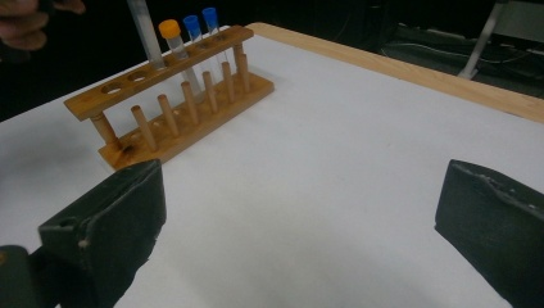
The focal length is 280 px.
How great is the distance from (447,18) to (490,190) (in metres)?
2.282

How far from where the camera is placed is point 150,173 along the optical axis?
0.077 meters

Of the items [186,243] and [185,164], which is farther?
[185,164]

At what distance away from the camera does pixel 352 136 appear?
34.1 cm

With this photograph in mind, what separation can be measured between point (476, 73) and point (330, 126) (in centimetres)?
164.2

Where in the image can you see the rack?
(173,96)

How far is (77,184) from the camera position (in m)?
0.311

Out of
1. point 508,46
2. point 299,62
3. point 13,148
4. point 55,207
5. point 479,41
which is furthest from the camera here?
point 508,46

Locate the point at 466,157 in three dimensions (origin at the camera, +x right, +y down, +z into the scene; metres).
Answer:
(0.216, 0.004, 0.307)

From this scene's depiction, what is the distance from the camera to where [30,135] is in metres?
0.379

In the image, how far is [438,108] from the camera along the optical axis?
371 mm

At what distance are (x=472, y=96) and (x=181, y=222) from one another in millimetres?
443

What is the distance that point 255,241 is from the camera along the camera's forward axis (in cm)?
25.0

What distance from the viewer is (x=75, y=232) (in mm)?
54

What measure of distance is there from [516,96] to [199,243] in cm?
48.5

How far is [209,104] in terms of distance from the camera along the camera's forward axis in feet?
1.176

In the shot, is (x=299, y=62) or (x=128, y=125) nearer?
(x=128, y=125)

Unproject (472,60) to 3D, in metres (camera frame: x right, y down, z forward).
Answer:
(1.042, -0.481, 1.433)
